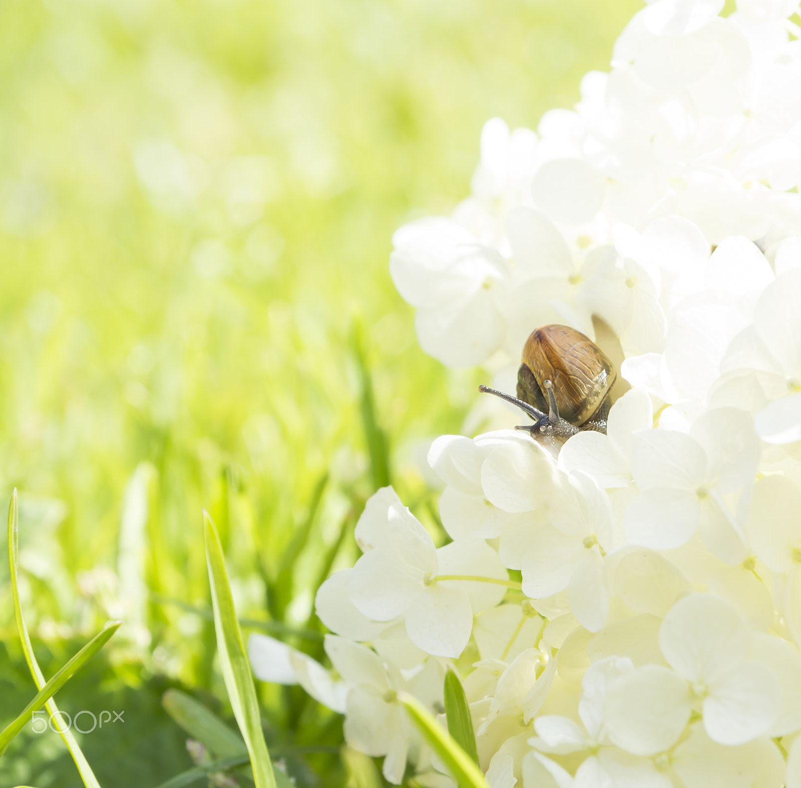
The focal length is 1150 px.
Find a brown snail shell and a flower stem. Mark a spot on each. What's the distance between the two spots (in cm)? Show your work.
Brown snail shell: at (564, 372), depth ≈ 20.2 cm
Flower stem: at (480, 579), depth ≈ 20.2 cm
Gap in the image plane ≈ 3.9 cm
Depth gap = 20.2 - 20.2 = 0.0 cm
Straight-line distance = √(gap in the image plane² + depth gap²) = √(3.9² + 0.0²) = 3.9 cm
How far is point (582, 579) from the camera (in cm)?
18.6
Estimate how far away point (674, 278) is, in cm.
20.9
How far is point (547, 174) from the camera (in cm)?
23.2
